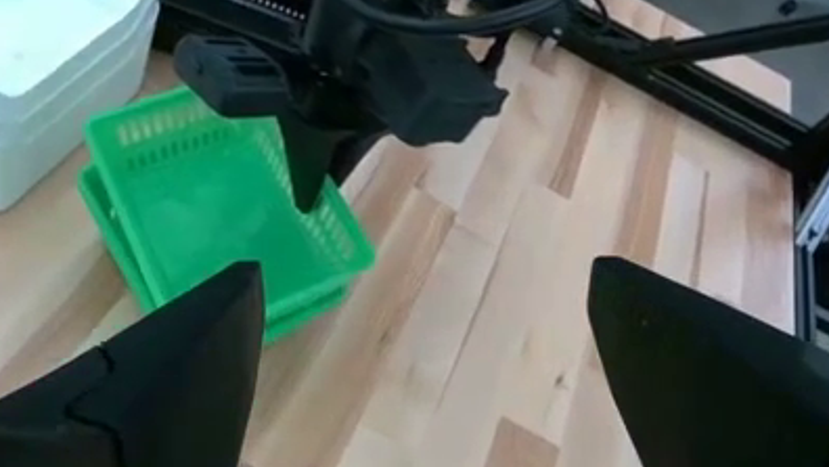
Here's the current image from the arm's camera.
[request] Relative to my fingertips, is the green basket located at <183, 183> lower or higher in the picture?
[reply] higher
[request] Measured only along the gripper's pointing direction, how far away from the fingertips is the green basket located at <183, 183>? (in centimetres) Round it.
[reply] 35
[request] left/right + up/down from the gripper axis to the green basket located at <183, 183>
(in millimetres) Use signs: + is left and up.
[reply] [+139, -115]
